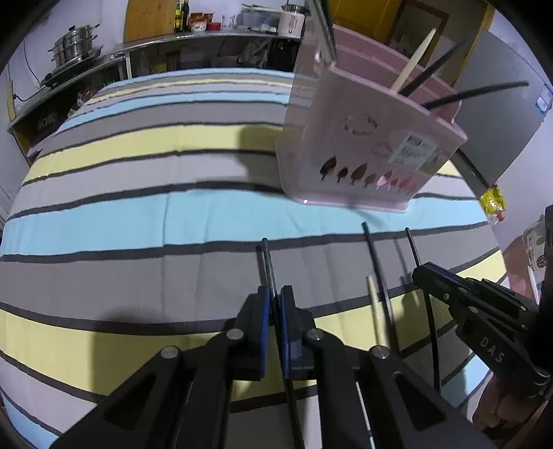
Q: the pink utensil holder near (366, 138) or the spot at (177, 354) nearer to camera
[A] the spot at (177, 354)
[B] the pink utensil holder near (366, 138)
A: A
Q: Is the spot at (131, 146) nearer the camera than the striped tablecloth near (155, 214) is?
[A] No
[B] Yes
A: A
Q: Please tell me the depth of the black chopstick near (267, 263) as seen from the camera.
[A] 328 mm
[B] 140 mm
[C] 503 mm
[D] 214 mm
A: B
Q: Would you say the spot at (361, 161) or the spot at (397, 241) is farther from the camera?
[A] the spot at (397, 241)
[B] the spot at (361, 161)
A: A
Q: Can you tell how far the spot at (365, 228) is from the camera?
[A] 173 mm
[B] 247 mm
A: A
